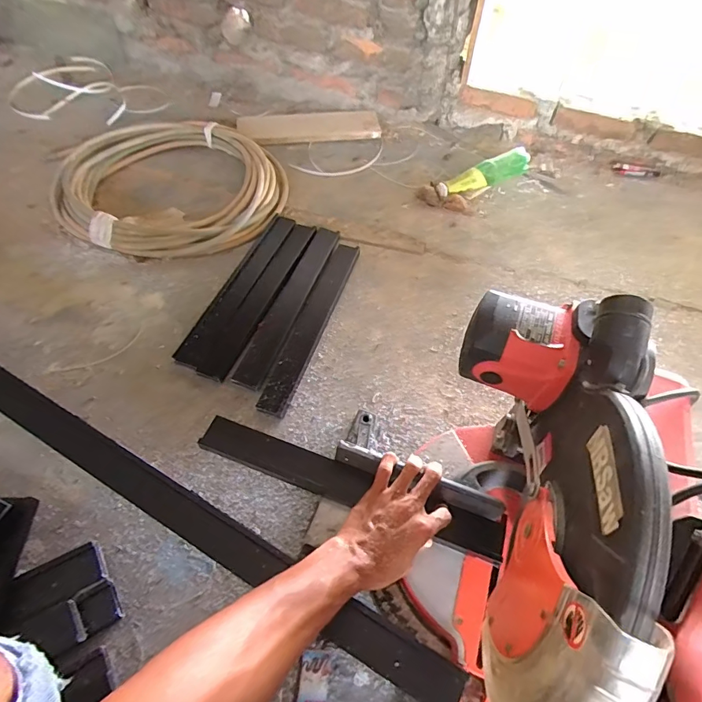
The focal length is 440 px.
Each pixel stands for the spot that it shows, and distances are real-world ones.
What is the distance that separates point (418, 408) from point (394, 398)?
0.042 metres

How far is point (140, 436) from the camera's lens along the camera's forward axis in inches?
25.44

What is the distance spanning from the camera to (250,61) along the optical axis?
110.4cm

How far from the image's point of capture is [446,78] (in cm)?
103.9

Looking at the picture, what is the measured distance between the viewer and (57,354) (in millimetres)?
713

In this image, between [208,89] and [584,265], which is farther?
[208,89]

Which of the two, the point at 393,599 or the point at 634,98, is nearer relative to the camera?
the point at 393,599

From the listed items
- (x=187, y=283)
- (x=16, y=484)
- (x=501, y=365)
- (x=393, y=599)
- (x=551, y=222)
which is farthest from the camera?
(x=551, y=222)

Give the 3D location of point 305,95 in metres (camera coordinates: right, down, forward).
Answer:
(-0.121, -0.679, 1.161)

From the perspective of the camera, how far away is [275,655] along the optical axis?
1.012 ft

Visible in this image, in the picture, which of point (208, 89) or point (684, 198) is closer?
point (684, 198)

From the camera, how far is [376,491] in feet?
1.586

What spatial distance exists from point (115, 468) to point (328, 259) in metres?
0.509

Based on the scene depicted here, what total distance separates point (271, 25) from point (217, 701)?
1246 mm

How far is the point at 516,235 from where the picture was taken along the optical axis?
919 mm

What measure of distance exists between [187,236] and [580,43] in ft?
3.251

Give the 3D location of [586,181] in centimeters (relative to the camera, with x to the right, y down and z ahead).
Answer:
(55.2, -39.7, 102.7)

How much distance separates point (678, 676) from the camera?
1.001ft

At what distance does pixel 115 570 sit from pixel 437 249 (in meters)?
0.747

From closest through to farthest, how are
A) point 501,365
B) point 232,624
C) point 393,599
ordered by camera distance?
point 232,624
point 501,365
point 393,599

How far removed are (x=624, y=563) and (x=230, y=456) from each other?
0.435 m

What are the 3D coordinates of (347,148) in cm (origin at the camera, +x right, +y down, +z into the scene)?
(-0.9, -48.5, 104.8)

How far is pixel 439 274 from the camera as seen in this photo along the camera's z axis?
84.4cm
